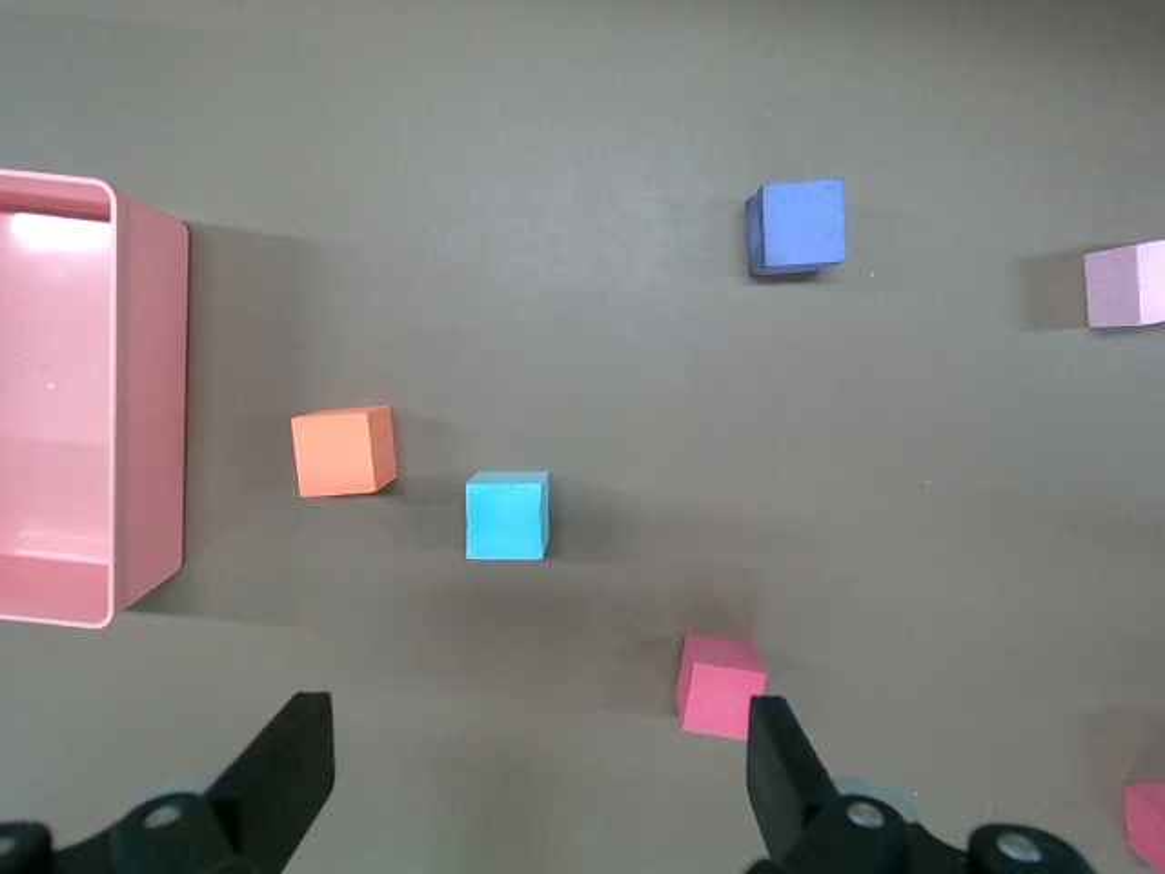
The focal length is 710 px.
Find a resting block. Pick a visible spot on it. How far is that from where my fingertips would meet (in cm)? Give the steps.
Where the fingertips would meet: pixel (543, 711), depth ~ 16.4 cm
Resting block: pixel (721, 672), depth ~ 55.3 cm
Forward = object depth - fingertip depth = 55.3 - 16.4 = 38.9 cm
Right of the fingertips ~ 11.5 cm
Down from the fingertips ~ 11.7 cm
Distance = sqrt(forward**2 + right**2 + down**2) = sqrt(38.9**2 + 11.5**2 + 11.7**2) = 42.2 cm
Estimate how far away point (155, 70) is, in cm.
56.0
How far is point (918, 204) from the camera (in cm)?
56.2
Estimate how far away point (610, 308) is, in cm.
57.9
